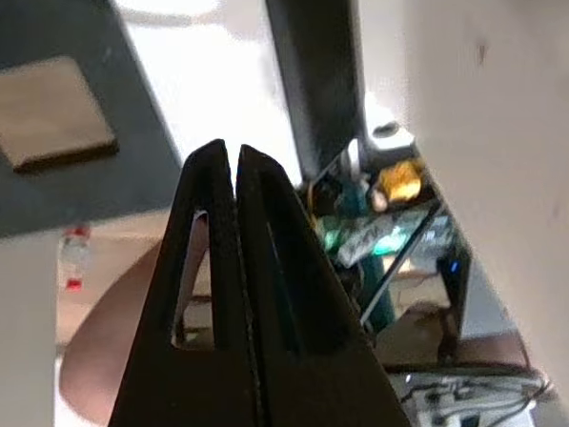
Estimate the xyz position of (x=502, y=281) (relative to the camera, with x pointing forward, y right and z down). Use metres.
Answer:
(0.207, 0.066, 0.021)

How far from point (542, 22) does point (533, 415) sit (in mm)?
725

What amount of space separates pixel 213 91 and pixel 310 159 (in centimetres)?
6.1

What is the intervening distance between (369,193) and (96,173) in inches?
5.10

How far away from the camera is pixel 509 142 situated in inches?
6.85

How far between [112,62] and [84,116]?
37mm

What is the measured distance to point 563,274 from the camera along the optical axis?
6.49 inches

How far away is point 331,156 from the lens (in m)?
0.292

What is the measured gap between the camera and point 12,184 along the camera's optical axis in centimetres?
29.1

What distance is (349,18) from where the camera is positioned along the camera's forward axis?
0.778 feet

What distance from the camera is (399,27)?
23.6 centimetres

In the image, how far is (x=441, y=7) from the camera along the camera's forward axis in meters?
0.195

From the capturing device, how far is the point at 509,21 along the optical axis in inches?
6.14

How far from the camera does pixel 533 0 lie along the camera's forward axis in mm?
150

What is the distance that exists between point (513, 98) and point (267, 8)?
9.8cm

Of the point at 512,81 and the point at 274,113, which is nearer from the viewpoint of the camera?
the point at 512,81

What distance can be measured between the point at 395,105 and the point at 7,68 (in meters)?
0.161

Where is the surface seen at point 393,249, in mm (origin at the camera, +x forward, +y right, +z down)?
(326, 53, 17)

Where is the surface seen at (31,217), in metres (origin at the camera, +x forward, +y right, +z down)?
(0.310, -0.130, 0.002)
